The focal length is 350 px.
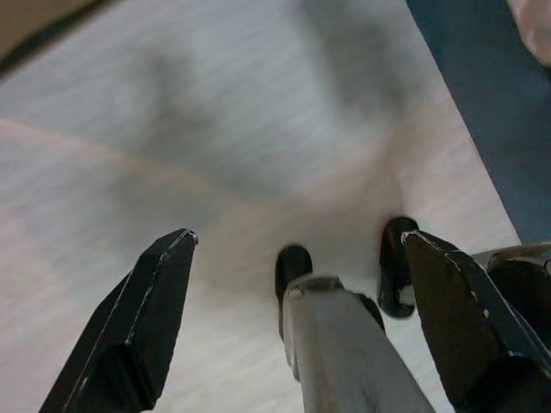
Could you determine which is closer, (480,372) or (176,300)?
(480,372)

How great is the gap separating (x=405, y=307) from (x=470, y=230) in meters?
0.21

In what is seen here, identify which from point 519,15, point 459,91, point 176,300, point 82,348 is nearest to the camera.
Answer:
point 82,348

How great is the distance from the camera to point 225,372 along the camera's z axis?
63.8 cm

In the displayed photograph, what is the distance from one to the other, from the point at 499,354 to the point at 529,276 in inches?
11.95

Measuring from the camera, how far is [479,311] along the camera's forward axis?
0.239 ft

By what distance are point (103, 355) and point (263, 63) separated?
65.1cm

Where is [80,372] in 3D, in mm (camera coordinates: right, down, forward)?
(-35, 30, 61)

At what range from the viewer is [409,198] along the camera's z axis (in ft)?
2.16

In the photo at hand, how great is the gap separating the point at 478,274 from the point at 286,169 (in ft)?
1.89

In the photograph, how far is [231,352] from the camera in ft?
2.14

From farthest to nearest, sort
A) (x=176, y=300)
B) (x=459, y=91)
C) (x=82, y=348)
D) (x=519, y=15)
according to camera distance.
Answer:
(x=459, y=91)
(x=519, y=15)
(x=176, y=300)
(x=82, y=348)

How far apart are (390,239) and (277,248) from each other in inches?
7.88

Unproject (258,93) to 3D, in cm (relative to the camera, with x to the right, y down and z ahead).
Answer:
(-3.5, -20.8, 64.9)

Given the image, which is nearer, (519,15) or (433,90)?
(519,15)

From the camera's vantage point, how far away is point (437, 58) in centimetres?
64.6

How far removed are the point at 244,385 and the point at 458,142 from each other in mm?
608

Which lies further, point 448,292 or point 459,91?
point 459,91

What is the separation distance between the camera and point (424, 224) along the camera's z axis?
65.0 cm

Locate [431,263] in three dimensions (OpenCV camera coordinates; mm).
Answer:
(41, 16, 93)

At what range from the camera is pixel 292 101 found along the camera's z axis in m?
0.65

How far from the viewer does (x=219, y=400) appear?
632 millimetres

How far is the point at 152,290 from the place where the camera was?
7.7 centimetres
